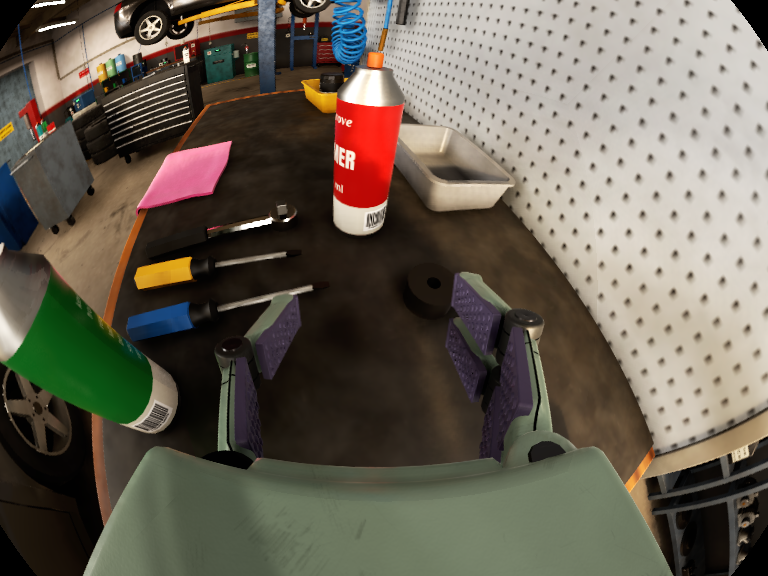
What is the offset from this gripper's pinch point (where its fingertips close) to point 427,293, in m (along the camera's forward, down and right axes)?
(0.122, -0.012, 0.045)

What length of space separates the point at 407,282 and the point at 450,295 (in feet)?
0.141

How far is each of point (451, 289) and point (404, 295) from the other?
0.155 feet

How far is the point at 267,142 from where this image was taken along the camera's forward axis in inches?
18.14

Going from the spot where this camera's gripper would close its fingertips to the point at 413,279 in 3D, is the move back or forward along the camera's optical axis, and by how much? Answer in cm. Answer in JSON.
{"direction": "forward", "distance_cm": 13.0}

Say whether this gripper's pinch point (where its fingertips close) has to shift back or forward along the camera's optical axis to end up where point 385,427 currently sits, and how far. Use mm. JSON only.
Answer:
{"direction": "forward", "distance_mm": 69}

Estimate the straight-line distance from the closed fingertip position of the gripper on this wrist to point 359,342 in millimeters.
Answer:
118

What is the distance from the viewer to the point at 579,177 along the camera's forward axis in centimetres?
27.3

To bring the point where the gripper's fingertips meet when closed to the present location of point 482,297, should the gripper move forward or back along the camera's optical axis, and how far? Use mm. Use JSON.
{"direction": "back", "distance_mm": 24}

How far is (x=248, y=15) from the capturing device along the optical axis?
301.2 cm

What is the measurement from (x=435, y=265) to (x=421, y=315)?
54mm

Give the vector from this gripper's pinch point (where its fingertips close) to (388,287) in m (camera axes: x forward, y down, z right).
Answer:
(0.153, -0.018, 0.009)

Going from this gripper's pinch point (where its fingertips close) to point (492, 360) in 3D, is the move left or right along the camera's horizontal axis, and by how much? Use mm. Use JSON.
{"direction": "right", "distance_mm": 51}

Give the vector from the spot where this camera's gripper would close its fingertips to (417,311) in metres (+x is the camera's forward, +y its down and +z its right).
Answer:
(0.131, 0.006, 0.037)

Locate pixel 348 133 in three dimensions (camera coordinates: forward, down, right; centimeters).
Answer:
(21.5, -13.8, -3.2)

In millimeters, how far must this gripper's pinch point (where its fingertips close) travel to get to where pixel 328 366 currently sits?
115

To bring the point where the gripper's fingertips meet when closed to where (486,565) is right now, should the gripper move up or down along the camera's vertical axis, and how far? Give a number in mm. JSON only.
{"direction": "down", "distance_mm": 16}

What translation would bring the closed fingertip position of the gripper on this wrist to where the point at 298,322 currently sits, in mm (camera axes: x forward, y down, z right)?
(7, 1, -40)

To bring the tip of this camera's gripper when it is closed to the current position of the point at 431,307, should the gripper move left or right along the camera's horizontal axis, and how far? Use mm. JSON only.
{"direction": "right", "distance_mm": 48}

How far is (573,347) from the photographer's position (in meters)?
0.265
